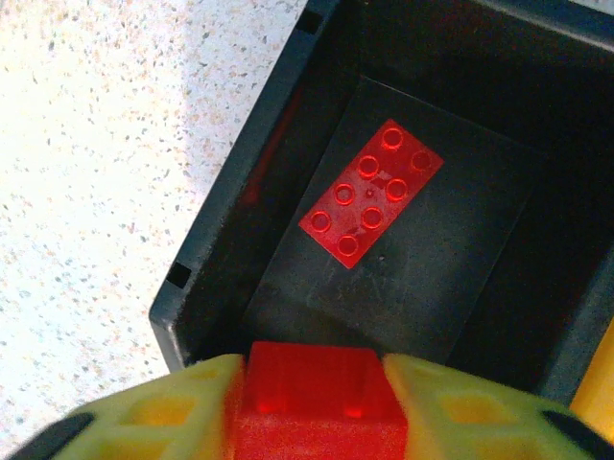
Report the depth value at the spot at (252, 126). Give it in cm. 11.7
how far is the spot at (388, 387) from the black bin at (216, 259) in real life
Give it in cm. 7.0
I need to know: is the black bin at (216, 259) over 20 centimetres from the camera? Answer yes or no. no
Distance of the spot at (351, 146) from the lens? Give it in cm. 18.7
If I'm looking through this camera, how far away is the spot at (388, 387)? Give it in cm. 7.8
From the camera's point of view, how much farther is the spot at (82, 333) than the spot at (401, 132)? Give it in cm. 4.5
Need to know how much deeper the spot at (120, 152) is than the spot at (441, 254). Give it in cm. 3.0
